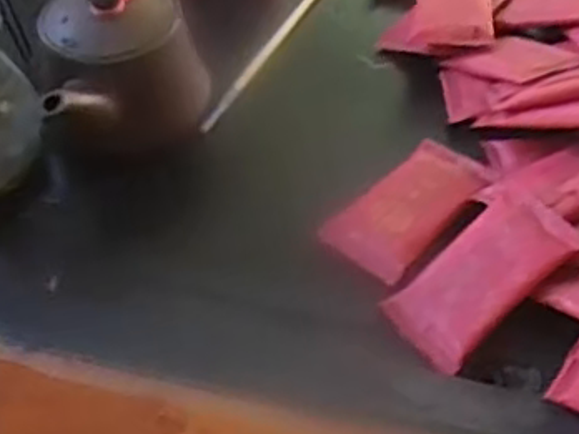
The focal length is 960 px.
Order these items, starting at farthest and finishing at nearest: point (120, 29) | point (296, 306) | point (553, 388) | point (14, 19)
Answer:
point (14, 19), point (120, 29), point (296, 306), point (553, 388)

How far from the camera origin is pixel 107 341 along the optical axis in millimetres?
442

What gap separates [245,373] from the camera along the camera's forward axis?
42.3 cm

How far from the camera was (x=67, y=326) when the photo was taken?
454 mm

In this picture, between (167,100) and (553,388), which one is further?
(167,100)

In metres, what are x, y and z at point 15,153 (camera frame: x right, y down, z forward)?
(-0.140, -0.033, 0.506)

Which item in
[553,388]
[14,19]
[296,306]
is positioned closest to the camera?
[553,388]

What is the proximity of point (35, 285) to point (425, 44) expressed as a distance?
0.260m

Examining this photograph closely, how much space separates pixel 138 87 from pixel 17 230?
0.098 meters

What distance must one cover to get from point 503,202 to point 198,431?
182mm

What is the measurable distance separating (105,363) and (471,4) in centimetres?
31.2

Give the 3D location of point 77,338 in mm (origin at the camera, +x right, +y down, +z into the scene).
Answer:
(-96, 56, 446)

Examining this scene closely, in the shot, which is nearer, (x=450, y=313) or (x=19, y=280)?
(x=450, y=313)

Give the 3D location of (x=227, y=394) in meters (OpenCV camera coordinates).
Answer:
(-0.026, 0.077, 0.414)

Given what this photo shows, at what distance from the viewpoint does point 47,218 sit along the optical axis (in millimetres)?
516

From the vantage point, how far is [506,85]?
0.510m

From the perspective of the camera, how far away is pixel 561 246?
427mm

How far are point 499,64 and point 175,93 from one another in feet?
0.598

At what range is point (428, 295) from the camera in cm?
45.0

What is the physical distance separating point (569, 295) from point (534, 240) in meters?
0.030

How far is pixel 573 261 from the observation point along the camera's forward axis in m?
0.430

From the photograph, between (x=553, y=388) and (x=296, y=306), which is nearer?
(x=553, y=388)

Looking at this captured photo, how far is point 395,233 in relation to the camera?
1.566ft
